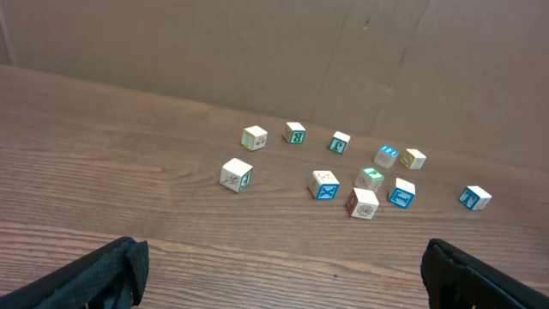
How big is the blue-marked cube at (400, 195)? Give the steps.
Real size ≈ 4.0 cm
Edge pixels: (396, 205), (408, 182)
Size in the image = √((408 − 396)² + (205 − 182)²) = 26 px
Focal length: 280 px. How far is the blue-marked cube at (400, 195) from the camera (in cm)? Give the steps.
Distance = focal length × real size / size in the image = 280 × 4.0 / 26 = 43.1 cm
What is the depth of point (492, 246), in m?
0.400
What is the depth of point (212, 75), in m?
0.587
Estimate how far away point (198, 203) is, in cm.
33.7
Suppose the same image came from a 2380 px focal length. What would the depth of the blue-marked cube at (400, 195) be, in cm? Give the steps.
Distance = focal length × real size / size in the image = 2380 × 4.0 / 26 = 366.2 cm
